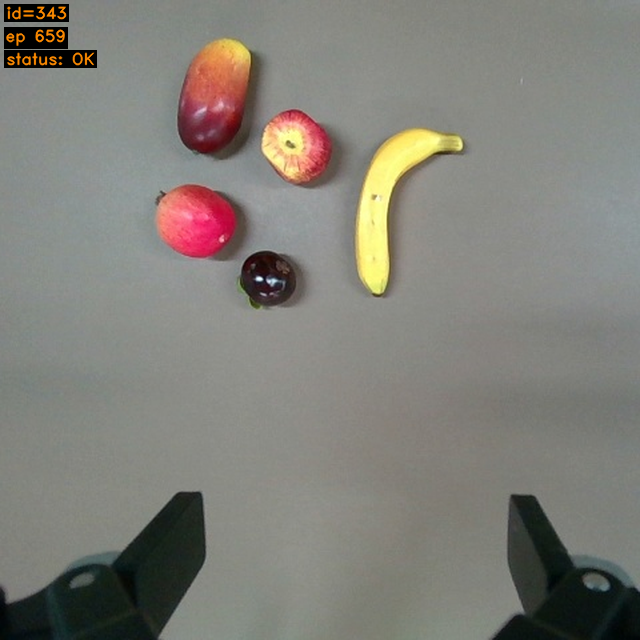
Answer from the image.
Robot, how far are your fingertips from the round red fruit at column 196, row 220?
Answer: 44.6 cm
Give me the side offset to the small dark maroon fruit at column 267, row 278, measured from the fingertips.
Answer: Left: 11.9 cm
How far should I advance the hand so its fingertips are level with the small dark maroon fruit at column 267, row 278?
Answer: 39.6 cm
